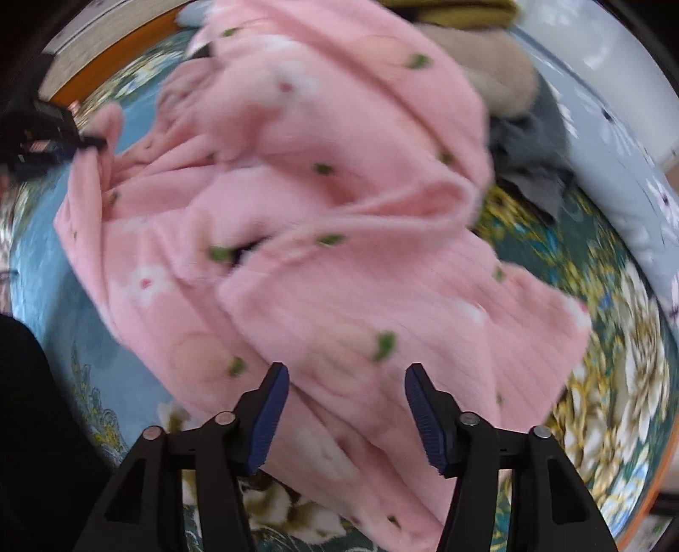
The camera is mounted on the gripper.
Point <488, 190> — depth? 21.3 cm
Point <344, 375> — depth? 12.9 cm
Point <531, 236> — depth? 20.3 cm
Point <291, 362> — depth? 13.2 cm
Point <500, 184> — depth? 21.7 cm
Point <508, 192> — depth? 21.4 cm
